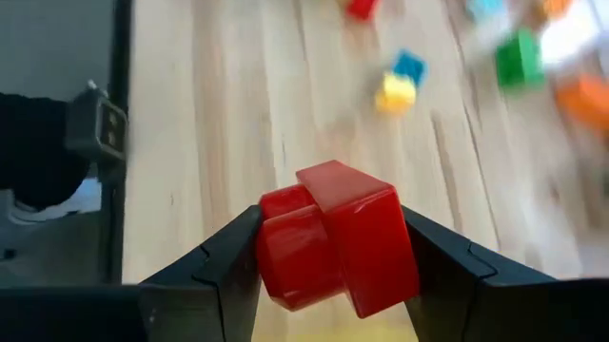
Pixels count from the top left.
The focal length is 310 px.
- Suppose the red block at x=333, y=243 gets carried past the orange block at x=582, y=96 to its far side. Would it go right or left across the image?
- right
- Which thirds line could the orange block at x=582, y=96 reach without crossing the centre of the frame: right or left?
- right
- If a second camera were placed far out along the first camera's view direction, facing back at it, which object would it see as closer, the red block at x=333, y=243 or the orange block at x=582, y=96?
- the orange block
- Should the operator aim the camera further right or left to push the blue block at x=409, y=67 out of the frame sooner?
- left
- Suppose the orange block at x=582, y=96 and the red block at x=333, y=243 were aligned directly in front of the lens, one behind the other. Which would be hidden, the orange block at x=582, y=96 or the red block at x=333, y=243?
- the orange block
